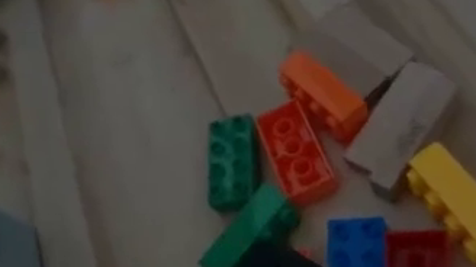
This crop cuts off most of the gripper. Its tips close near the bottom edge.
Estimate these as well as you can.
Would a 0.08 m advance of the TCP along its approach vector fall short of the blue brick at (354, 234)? yes
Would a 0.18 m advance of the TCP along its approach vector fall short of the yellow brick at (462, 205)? no
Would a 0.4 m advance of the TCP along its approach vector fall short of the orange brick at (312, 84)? no
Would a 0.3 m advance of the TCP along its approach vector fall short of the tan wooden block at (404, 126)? no
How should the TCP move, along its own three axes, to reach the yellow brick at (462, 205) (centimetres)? right 10.6 cm, then down 4.0 cm, then forward 12.4 cm
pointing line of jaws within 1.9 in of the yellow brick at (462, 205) no
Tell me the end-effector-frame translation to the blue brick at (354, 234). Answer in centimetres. right 5.8 cm, then down 6.7 cm, then forward 14.4 cm
